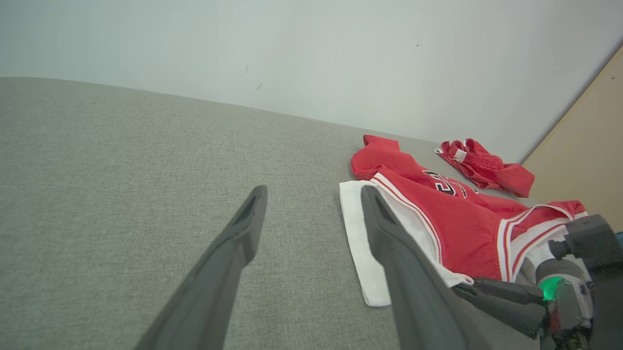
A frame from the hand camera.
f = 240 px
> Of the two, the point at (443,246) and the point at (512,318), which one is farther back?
point at (443,246)
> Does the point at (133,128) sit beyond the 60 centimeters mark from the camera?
No
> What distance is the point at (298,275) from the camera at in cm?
20
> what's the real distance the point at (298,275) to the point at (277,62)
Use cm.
46
